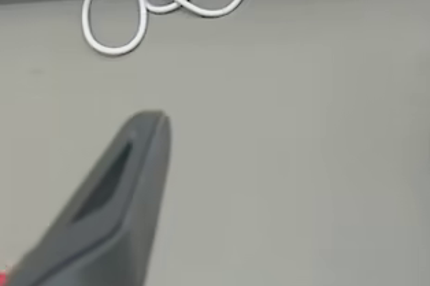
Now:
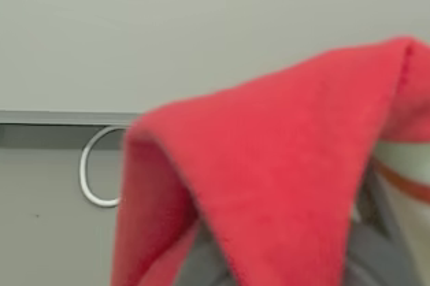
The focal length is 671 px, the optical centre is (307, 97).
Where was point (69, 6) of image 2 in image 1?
out of view
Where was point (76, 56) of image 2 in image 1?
out of view
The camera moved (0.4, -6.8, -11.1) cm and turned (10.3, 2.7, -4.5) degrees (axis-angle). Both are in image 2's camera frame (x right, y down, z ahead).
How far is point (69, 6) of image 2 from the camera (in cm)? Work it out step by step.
Match in image 1: out of view, so can't triangulate
Depth ≈ 76.1 cm
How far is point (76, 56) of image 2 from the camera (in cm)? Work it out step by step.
Match in image 1: out of view, so can't triangulate
Depth ≈ 80.0 cm
